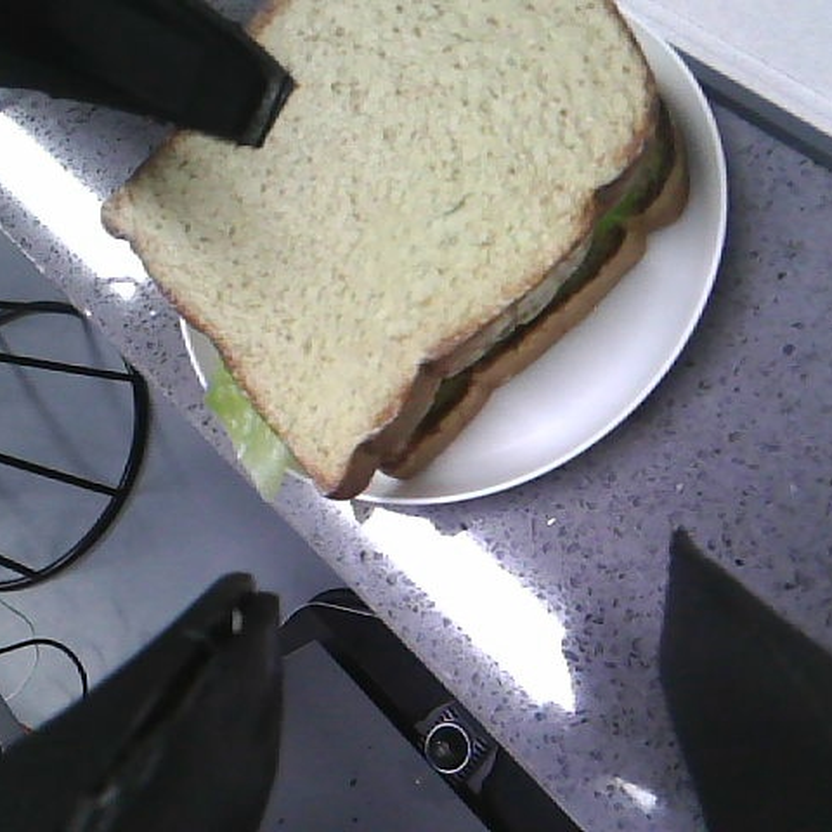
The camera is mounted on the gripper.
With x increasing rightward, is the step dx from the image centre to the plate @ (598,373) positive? Yes
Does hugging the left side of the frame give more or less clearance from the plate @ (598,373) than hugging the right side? More
